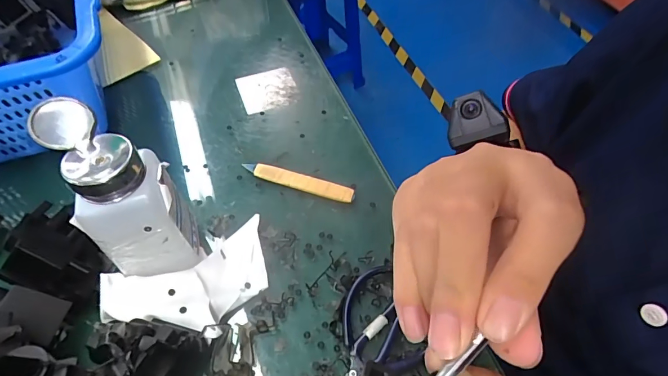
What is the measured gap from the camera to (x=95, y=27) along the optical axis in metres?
0.315

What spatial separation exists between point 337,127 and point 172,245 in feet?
0.704

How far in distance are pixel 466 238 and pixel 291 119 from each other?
319 millimetres

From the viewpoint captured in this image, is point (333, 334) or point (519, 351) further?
point (333, 334)

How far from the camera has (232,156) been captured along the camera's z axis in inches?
15.45

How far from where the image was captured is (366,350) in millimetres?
285

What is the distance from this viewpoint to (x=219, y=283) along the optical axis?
1.000 ft

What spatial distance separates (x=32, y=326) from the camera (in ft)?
0.874

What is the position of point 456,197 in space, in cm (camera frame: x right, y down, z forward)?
(4.0, 0.3, 12.5)

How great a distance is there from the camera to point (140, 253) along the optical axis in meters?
0.271

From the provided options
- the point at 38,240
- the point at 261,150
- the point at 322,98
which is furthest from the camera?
the point at 322,98

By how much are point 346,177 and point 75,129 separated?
22.2 centimetres

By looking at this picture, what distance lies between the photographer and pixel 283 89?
1.453 ft

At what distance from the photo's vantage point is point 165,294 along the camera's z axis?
0.941ft

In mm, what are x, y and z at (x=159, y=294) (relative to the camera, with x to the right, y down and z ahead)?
(-129, 79, 287)

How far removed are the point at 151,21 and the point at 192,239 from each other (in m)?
0.412

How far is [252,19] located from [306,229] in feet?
1.879

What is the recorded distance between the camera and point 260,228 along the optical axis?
345 millimetres

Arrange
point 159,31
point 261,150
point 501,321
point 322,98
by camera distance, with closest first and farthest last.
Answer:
point 501,321, point 261,150, point 322,98, point 159,31

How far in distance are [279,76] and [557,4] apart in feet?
1.058

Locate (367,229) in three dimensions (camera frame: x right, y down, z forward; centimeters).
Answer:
(3.0, 3.7, 34.5)

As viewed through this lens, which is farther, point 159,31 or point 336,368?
point 159,31

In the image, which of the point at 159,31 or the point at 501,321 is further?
the point at 159,31
